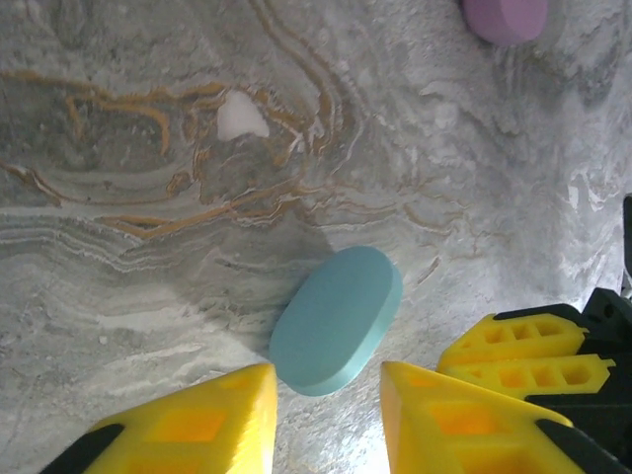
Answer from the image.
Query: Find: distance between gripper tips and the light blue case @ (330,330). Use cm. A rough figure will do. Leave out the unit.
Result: 4
